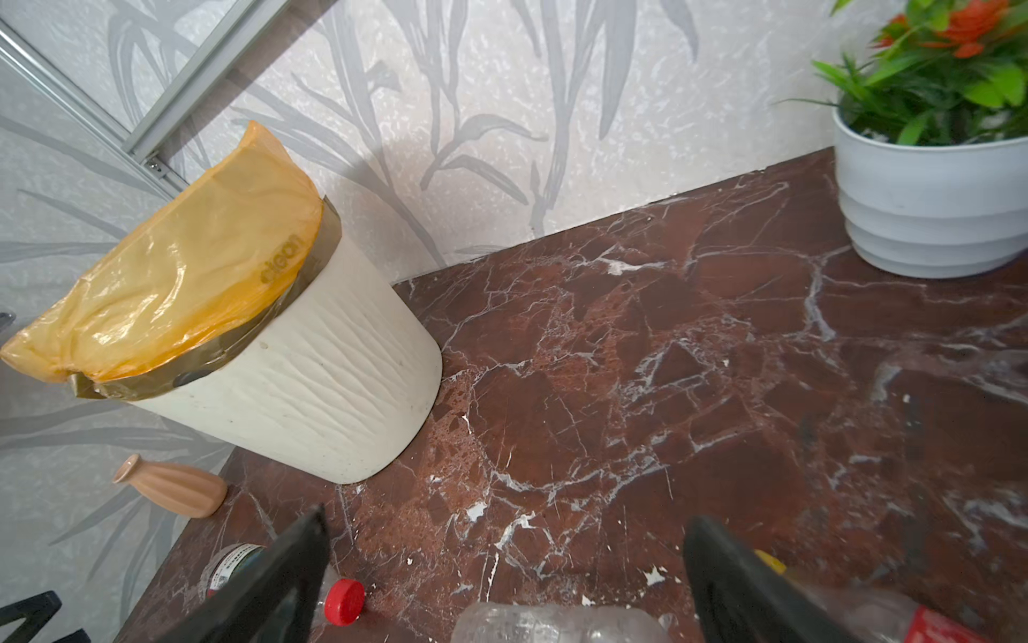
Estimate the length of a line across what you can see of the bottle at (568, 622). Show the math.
Real size ≈ 12.2 cm
Opposite edges: (456, 622), (657, 622)
Size in pixels = 657 − 456 = 201 px
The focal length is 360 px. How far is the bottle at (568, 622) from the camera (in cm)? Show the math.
Depth = focal length × real size / size in pixels = 360 × 12.2 / 201 = 21.9 cm
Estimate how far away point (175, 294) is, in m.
0.249
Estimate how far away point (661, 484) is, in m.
0.273
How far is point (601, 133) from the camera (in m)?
0.452
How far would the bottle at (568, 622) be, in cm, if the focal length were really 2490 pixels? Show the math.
Depth = focal length × real size / size in pixels = 2490 × 12.2 / 201 = 151.1 cm
